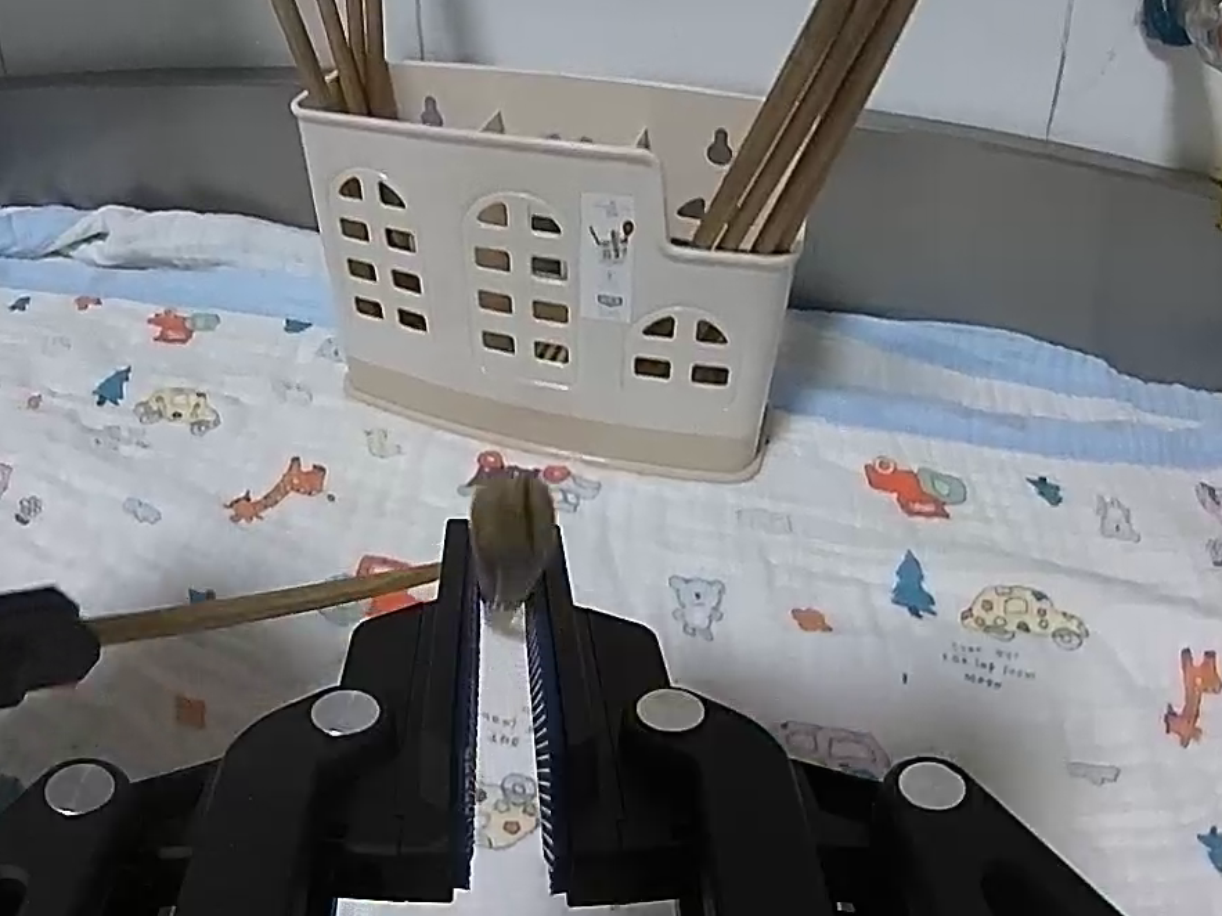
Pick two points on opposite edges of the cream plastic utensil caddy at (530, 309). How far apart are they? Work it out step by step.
Actual size ~ 15.5 cm
Opposite edges: (516, 444), (557, 75)
Size in the image = sqrt((557 - 516)**2 + (444 - 75)**2) = 371 px
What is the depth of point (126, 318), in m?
0.458
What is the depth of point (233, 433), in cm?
37.6
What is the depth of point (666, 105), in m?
0.319
